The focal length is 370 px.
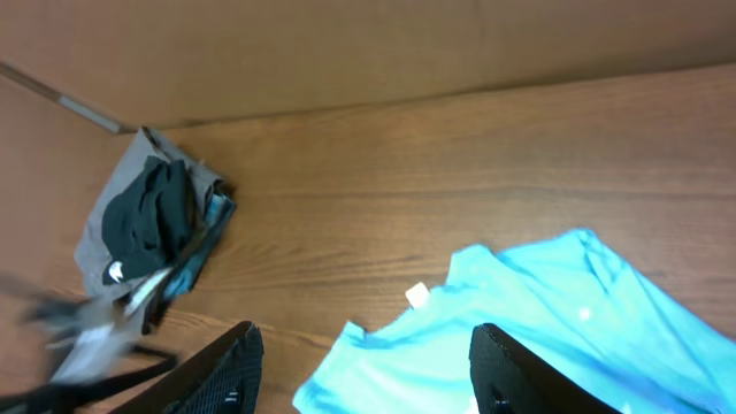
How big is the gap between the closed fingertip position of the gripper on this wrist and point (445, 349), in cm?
38.0

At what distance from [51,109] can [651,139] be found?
1108 millimetres

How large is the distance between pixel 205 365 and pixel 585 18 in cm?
50.1

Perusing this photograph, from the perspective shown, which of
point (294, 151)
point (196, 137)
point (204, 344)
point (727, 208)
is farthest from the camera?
point (196, 137)

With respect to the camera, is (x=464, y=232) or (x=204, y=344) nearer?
(x=464, y=232)

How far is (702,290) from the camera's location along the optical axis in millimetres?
365

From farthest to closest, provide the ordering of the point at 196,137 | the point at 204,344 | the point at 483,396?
1. the point at 196,137
2. the point at 204,344
3. the point at 483,396

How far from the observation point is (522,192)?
0.47m

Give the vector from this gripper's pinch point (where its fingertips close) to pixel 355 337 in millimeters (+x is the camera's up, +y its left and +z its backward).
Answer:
(-137, 11, -390)

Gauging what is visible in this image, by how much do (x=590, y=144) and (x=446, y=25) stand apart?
23.0cm

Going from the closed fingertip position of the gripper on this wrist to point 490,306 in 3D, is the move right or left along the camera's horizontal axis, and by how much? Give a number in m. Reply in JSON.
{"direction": "right", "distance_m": 0.148}

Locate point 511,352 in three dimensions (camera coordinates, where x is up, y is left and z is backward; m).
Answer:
(-0.029, -0.029, -0.074)

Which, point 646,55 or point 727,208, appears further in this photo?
point 646,55

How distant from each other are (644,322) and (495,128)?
28.9 cm

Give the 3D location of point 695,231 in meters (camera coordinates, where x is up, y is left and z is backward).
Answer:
(-0.027, -0.345, -0.385)

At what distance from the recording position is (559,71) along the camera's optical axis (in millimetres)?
501

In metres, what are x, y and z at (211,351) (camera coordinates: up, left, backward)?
(-0.029, 0.031, -0.075)

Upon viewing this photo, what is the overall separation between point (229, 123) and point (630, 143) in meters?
0.68

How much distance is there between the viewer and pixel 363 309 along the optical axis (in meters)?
0.49

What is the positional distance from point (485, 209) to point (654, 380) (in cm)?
23.9

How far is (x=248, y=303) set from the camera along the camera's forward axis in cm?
57.1

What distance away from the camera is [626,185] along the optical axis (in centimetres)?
42.8

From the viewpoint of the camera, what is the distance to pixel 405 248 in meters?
0.51

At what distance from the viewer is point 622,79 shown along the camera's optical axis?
476 mm

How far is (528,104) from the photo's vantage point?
0.52 meters

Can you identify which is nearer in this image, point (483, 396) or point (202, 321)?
point (483, 396)

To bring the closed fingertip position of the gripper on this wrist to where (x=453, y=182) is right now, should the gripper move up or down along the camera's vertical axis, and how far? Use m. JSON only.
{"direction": "up", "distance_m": 0.067}
